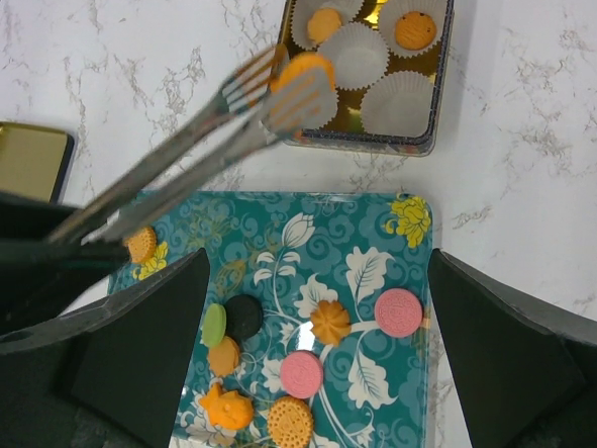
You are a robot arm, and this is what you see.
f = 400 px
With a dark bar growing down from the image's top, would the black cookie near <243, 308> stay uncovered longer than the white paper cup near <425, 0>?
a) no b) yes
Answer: b)
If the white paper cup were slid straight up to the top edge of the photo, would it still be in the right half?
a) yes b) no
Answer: a)
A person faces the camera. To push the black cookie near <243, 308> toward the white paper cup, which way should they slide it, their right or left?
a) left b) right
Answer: a)
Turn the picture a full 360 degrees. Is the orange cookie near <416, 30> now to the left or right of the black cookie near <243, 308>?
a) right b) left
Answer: a)
